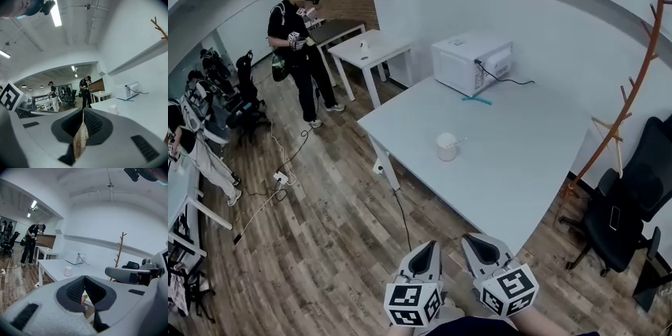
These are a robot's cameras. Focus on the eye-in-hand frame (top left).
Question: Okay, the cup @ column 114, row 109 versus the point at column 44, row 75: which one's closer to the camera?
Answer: The cup @ column 114, row 109 is closer to the camera.

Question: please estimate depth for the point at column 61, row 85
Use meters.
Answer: Maybe 5.072 m.

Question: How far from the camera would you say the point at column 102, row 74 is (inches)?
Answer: 84.4 in.

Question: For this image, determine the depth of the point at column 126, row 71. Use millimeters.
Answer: The depth is 1076 mm.

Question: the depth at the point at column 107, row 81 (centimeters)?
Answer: Estimated at 190.8 cm.

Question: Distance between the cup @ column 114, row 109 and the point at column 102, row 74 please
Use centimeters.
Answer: Around 193.5 cm, point to point.

